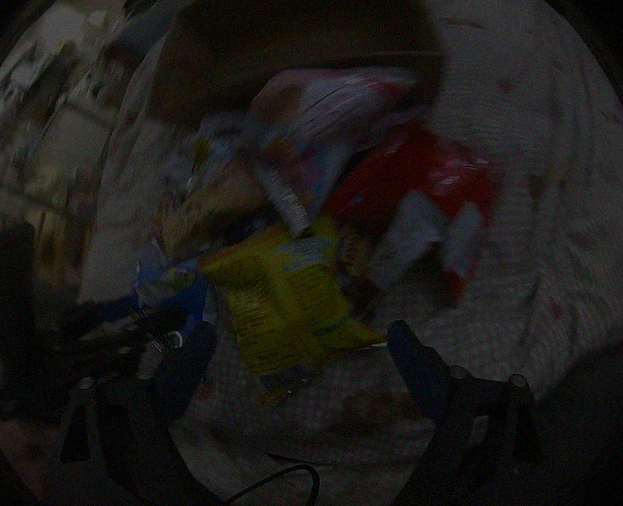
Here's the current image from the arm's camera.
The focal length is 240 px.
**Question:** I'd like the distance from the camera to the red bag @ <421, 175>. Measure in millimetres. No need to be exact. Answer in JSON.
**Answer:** {"result_mm": 103}

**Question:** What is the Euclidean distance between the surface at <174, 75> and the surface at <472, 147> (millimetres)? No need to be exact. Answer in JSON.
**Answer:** {"result_mm": 299}

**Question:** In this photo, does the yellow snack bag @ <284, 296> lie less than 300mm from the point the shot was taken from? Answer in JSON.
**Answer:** {"result": true}

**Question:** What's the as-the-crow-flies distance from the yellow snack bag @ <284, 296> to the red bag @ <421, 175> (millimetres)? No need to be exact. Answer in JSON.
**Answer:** {"result_mm": 90}

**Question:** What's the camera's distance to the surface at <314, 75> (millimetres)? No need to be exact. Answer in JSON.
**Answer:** {"result_mm": 93}

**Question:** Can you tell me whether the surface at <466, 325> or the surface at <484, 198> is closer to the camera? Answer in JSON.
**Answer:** {"result": "surface at <484, 198>"}

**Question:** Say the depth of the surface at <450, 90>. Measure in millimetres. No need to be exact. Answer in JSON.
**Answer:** {"result_mm": 146}

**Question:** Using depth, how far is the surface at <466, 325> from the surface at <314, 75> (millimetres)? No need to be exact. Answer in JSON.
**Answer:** {"result_mm": 163}

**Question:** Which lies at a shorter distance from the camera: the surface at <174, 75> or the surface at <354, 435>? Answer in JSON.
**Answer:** {"result": "surface at <354, 435>"}

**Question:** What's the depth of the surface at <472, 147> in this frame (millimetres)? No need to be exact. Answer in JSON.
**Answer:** {"result_mm": 131}

